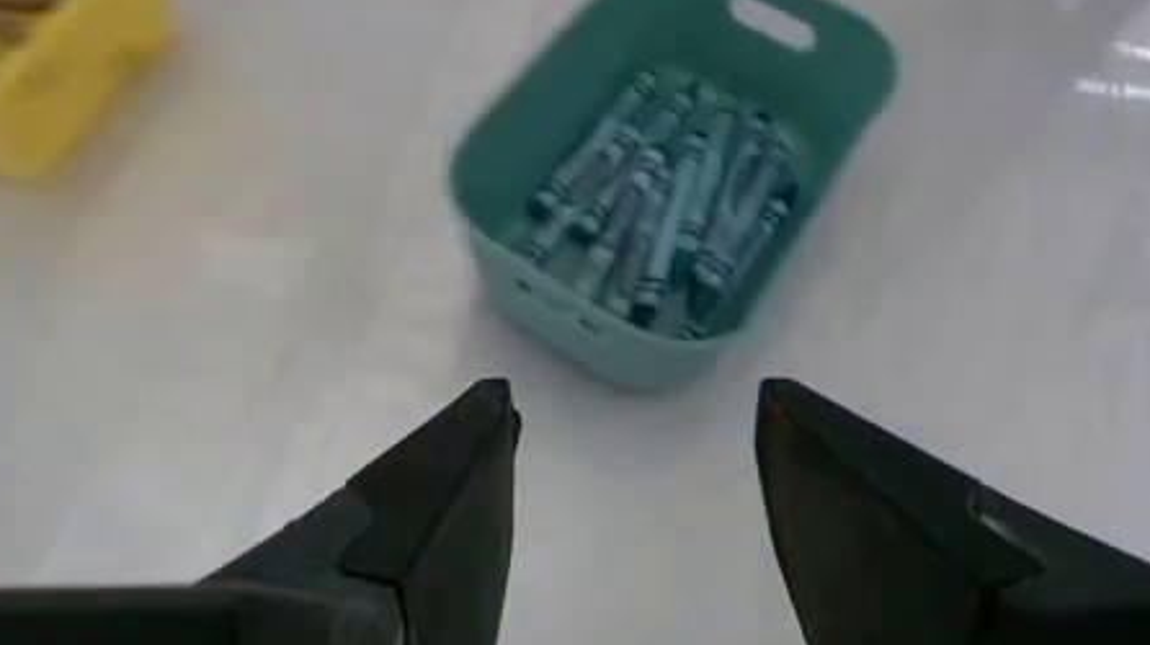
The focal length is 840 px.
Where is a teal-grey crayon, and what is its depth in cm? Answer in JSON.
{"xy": [547, 194], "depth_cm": 30.4}
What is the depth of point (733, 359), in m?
0.289
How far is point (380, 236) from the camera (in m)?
0.304
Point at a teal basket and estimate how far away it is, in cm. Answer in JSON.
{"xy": [800, 58], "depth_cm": 32.1}
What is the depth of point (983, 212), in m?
0.335
